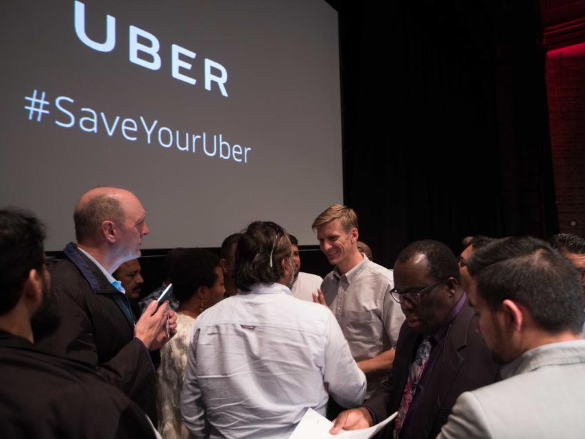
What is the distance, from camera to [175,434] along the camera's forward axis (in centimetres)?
196

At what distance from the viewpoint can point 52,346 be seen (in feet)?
4.66

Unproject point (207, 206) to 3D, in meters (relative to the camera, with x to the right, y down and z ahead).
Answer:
(-0.69, -0.10, 3.65)

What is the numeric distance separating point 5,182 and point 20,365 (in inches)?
75.2

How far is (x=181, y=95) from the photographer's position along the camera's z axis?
3.45 meters

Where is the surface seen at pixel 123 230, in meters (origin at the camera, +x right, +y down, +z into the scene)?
(-0.72, 0.05, 1.91)

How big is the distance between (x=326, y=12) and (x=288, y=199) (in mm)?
2454

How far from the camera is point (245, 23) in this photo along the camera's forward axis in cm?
406

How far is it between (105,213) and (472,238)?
2.46 metres

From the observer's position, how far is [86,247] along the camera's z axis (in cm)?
187

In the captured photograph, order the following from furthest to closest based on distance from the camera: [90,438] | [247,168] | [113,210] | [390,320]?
1. [247,168]
2. [390,320]
3. [113,210]
4. [90,438]

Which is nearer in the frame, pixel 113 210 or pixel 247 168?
pixel 113 210

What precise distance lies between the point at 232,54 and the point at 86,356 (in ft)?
10.1

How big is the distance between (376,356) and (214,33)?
114 inches

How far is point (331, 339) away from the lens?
63.9 inches

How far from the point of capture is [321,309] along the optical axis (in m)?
1.66

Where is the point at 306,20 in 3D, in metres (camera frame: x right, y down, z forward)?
(0.15, -2.20, 4.90)

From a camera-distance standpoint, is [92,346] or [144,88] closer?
[92,346]

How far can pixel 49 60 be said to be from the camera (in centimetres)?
263

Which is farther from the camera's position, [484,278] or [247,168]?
[247,168]

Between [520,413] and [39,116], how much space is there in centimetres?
276

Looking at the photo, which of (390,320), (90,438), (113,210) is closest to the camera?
(90,438)

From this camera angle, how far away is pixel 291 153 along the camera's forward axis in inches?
178
